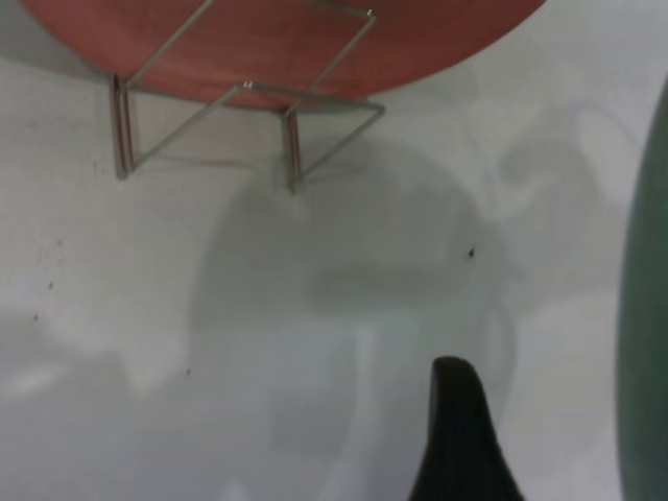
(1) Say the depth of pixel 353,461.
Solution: 32.2 cm
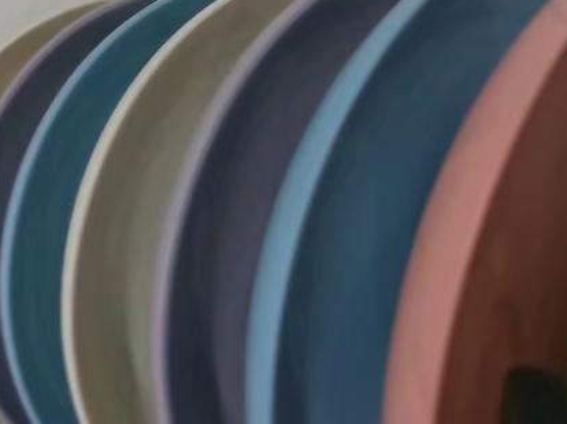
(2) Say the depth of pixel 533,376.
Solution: 11.8 cm
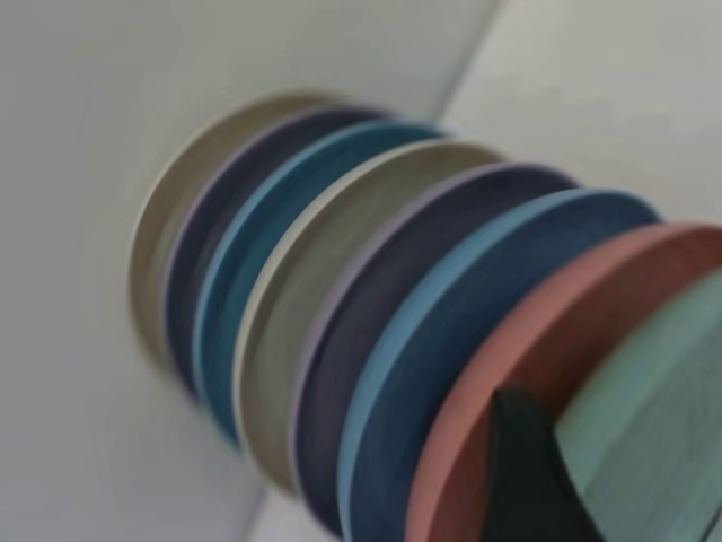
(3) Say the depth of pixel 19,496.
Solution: 39.5 cm
